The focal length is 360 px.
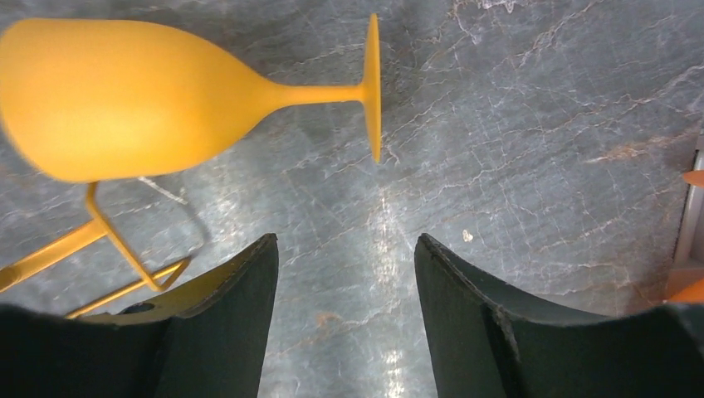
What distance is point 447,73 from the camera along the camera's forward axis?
22.2cm

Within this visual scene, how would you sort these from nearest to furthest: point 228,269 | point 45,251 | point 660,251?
1. point 228,269
2. point 45,251
3. point 660,251

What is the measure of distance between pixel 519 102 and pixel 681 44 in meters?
0.098

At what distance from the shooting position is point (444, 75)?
0.731 ft

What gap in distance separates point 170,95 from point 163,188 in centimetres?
10.4

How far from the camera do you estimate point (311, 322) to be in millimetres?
281

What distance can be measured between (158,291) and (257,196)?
0.353ft

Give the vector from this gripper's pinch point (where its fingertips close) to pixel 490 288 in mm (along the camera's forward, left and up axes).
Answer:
(-62, -36, -5)

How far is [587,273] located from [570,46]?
0.161m

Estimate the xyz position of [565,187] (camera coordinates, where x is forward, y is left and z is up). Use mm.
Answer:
(244, -148, 9)

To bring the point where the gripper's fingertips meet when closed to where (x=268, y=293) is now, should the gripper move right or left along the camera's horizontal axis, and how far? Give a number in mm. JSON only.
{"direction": "left", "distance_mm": 27}

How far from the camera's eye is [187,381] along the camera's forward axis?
0.065 m

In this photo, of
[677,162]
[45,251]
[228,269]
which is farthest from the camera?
[677,162]

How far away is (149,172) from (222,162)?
0.056m

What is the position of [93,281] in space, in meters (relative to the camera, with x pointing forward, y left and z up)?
(0.273, 0.197, -0.063)

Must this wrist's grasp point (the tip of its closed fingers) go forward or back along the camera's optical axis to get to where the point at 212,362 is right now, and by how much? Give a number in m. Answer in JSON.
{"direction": "back", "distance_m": 0.073}

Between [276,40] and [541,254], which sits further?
[541,254]

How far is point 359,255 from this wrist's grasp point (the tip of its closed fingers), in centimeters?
11.6

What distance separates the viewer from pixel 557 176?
0.241 meters

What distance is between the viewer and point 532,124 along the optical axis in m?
0.231

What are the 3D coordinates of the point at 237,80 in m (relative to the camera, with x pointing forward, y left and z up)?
(0.177, 0.055, 0.059)

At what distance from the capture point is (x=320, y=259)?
0.866 feet

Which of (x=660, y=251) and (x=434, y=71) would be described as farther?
(x=660, y=251)

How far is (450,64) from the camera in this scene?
22.1 centimetres

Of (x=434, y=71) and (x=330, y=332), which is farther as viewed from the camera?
(x=330, y=332)

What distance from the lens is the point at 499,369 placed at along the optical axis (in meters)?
0.065

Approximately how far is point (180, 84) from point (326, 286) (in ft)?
0.558
